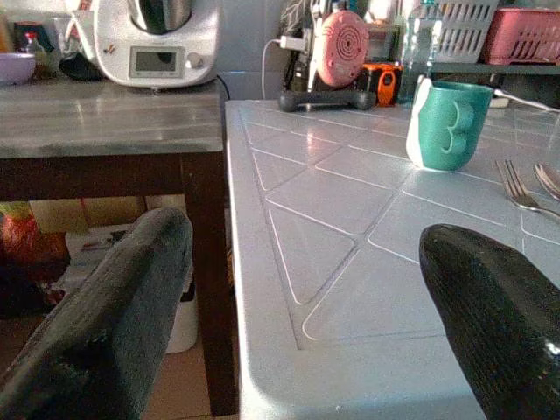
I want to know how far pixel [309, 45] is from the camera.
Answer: About 85.0 cm from the camera.
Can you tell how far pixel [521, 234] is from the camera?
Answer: Pixel [521, 234] sits about 29.1 cm away.
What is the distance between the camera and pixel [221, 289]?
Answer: It's about 66.7 cm away.
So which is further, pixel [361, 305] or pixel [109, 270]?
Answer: Looks like pixel [361, 305].
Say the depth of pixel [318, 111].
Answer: Roughly 69.9 cm.
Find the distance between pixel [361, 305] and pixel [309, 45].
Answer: Estimated: 78.4 cm.
